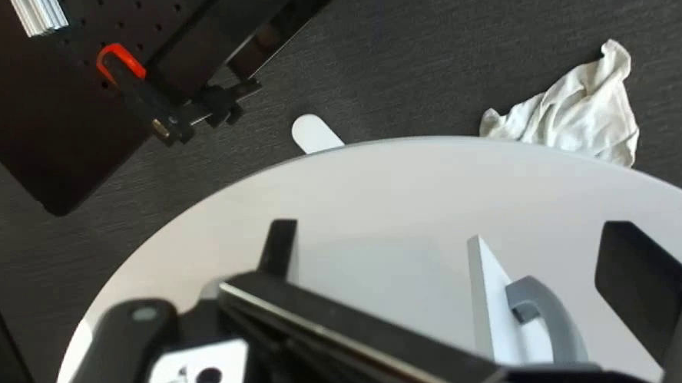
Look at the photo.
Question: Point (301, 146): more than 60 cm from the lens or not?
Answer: yes

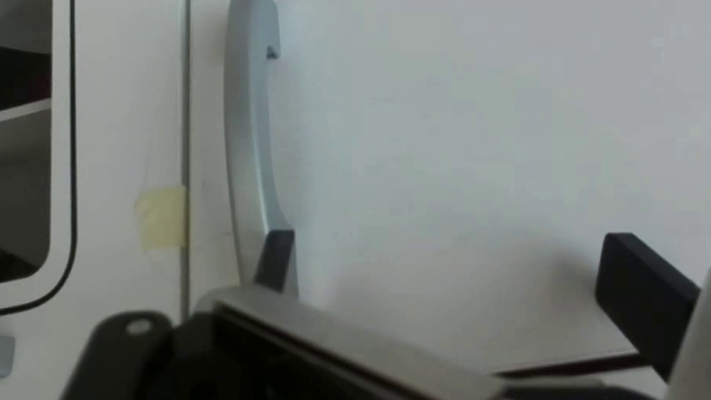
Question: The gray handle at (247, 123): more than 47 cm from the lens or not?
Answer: no

